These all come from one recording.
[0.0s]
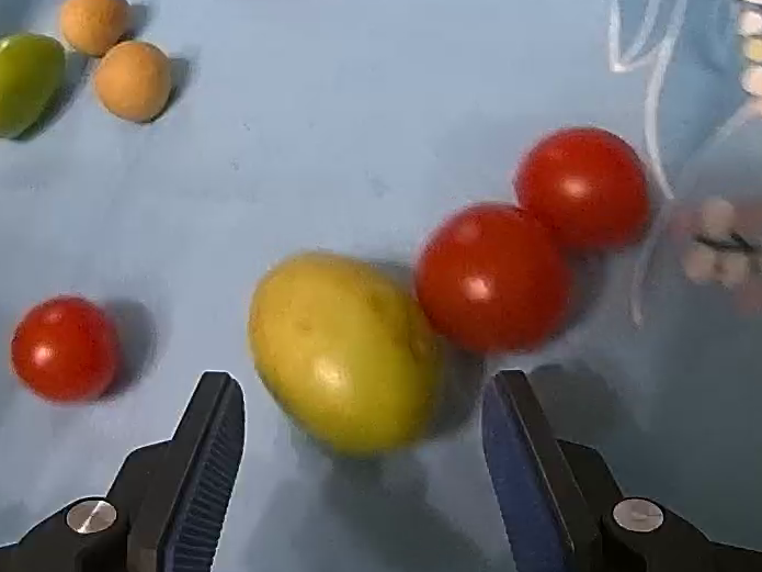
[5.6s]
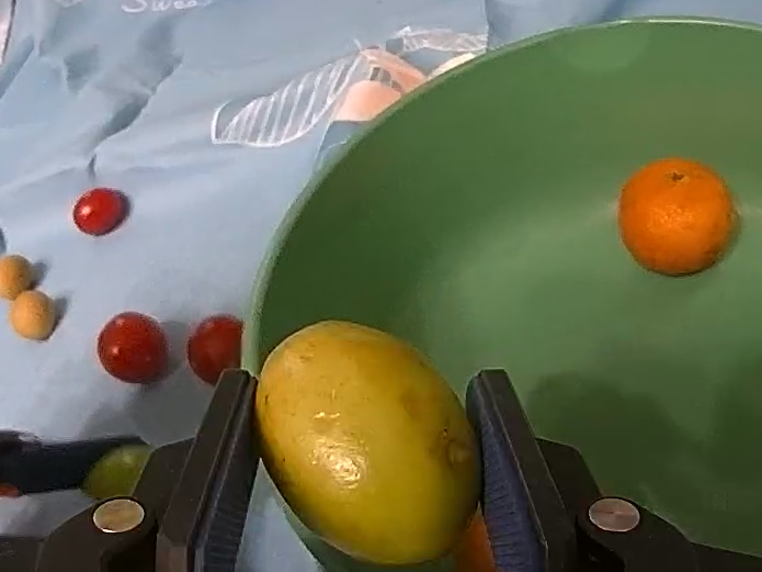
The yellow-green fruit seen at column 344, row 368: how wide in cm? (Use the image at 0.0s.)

3.3

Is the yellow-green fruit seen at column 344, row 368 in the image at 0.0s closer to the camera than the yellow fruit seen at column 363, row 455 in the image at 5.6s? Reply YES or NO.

NO.

